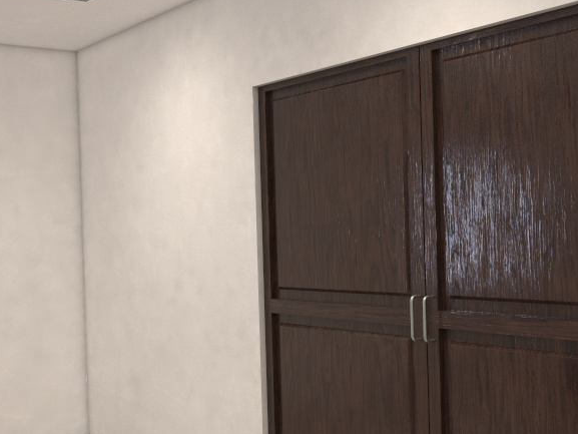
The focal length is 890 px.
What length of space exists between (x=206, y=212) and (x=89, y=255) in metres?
1.60

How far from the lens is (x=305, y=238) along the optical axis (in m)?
4.47

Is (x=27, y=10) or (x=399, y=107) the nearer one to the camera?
(x=399, y=107)

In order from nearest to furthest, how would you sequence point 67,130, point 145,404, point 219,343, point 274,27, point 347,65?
1. point 347,65
2. point 274,27
3. point 219,343
4. point 145,404
5. point 67,130

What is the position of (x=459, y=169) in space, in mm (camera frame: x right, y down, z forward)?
(693, -191, 3687)

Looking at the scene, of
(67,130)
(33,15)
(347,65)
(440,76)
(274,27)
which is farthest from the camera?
(67,130)

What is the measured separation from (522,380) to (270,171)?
1823 mm

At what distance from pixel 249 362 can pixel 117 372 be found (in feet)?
5.22

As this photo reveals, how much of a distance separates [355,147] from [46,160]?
293cm

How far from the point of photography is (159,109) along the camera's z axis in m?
5.50

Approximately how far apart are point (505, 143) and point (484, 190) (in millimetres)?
206

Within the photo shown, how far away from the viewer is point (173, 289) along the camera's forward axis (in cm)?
540

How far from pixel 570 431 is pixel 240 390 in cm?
203

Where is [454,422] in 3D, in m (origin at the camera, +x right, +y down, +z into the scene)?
(0.69, 0.85, 3.72)

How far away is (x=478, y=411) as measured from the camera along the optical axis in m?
3.62

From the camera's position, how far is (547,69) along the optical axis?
3.35 metres

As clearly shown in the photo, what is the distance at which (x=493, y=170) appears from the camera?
11.7 feet

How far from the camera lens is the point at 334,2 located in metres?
4.21

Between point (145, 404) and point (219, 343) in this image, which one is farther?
point (145, 404)

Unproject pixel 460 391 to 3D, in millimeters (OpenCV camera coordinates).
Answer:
(704, 719, 3691)

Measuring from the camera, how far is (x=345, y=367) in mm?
4243

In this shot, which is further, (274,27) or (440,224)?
(274,27)

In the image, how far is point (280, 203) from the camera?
462 centimetres
